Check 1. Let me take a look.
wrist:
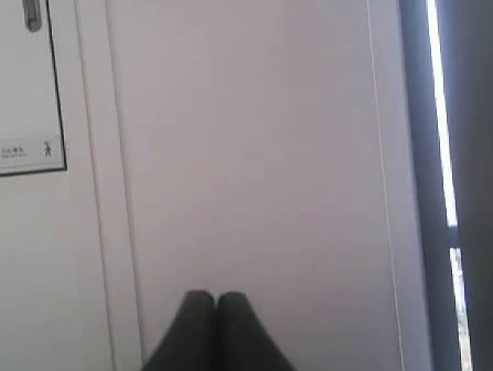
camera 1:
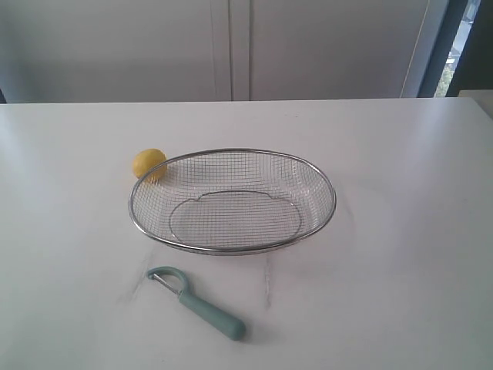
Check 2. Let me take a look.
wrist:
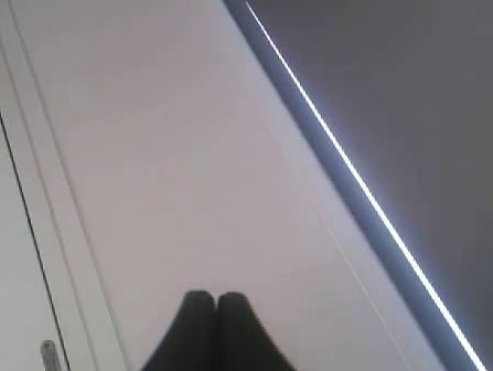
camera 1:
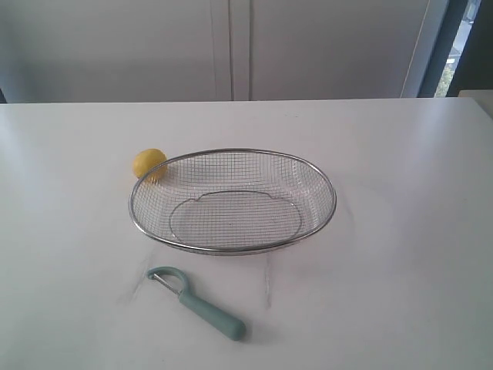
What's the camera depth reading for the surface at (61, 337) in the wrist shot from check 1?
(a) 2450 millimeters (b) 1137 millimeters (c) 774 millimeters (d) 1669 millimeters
b

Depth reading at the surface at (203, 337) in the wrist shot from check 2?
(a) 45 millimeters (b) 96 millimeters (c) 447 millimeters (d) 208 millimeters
b

